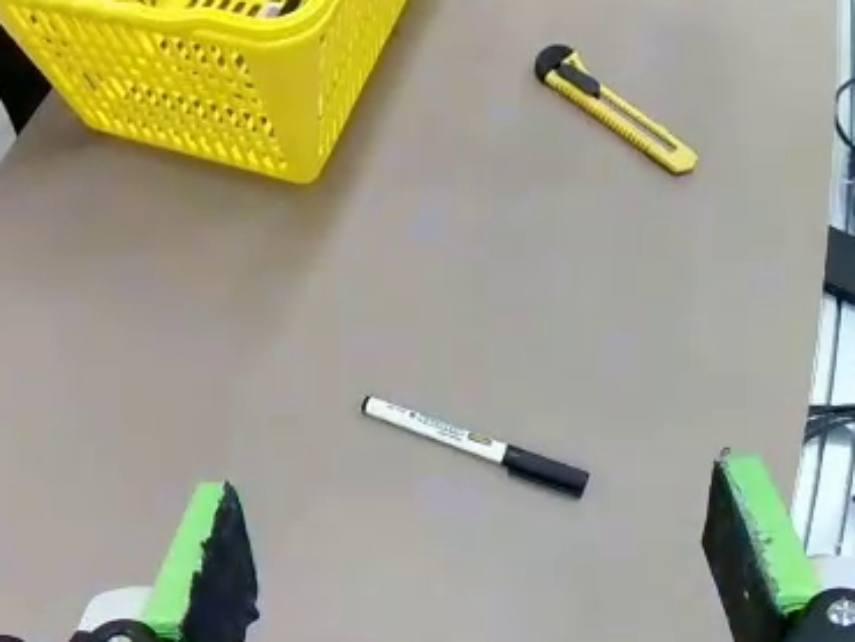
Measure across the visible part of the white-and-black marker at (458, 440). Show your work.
Real span: about 13.6 cm
Endpoints: (361, 406), (584, 485)
Span in the image = sqrt((584 - 361)^2 + (485 - 406)^2) = 237 px
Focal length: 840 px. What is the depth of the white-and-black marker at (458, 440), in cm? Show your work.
Depth = focal length * real span / span in the image = 840 * 13.6 / 237 = 48.2 cm
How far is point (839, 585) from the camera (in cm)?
9.7
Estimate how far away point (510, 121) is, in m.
0.598
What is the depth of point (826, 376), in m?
0.653
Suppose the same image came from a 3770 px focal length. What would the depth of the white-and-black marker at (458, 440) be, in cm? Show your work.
Depth = focal length * real span / span in the image = 3770 * 13.6 / 237 = 216.3 cm
